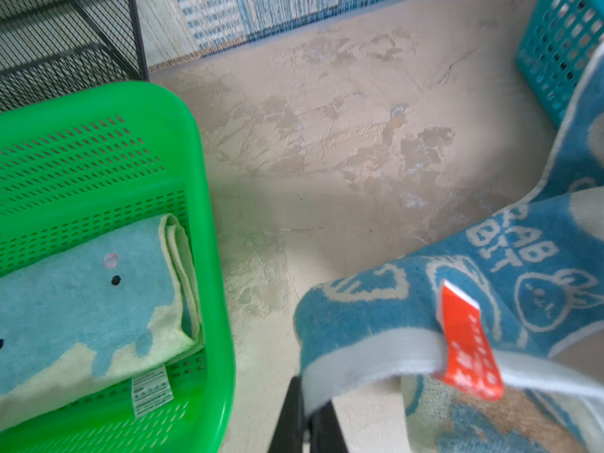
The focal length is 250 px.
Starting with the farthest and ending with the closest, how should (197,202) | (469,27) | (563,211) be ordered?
1. (469,27)
2. (563,211)
3. (197,202)

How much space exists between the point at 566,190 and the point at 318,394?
26.0 centimetres

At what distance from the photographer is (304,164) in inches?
10.85

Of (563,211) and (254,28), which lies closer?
(563,211)

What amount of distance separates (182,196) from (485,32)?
398 mm

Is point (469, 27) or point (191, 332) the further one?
point (469, 27)

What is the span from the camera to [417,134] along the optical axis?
0.888 ft

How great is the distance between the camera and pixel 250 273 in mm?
253

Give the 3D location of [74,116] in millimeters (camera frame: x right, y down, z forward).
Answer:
(-181, -82, 204)

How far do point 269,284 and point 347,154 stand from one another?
5.98 inches

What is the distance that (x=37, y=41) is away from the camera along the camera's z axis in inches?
10.67

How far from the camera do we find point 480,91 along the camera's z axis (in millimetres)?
275

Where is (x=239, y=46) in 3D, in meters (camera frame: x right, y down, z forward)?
(-0.084, -0.227, 0.337)

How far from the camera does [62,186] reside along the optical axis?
10.19 inches

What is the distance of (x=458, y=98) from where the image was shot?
27.6 cm

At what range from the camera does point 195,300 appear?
0.232 m

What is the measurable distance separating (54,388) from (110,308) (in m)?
0.069

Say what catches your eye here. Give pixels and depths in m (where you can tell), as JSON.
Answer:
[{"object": "blue rabbit towel", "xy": [549, 255], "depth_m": 0.202}, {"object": "aqua-and-cream towel", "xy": [58, 306], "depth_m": 0.236}, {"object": "orange tag", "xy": [466, 344]}]
